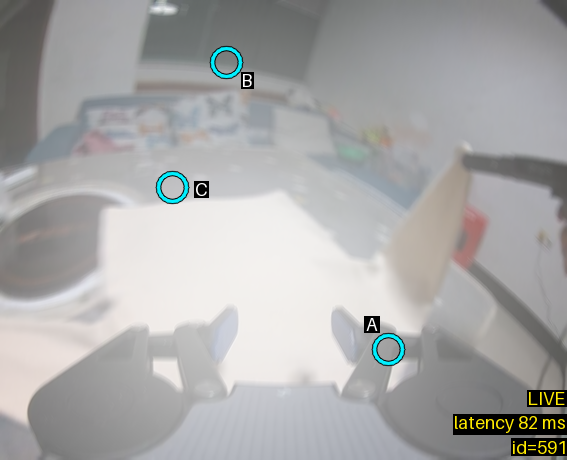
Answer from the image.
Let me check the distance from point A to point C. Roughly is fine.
Best guess: 41 cm.
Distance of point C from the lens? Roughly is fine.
The camera is 40 cm from point C.
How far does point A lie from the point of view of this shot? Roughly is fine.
8 cm or so.
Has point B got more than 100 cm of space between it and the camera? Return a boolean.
true
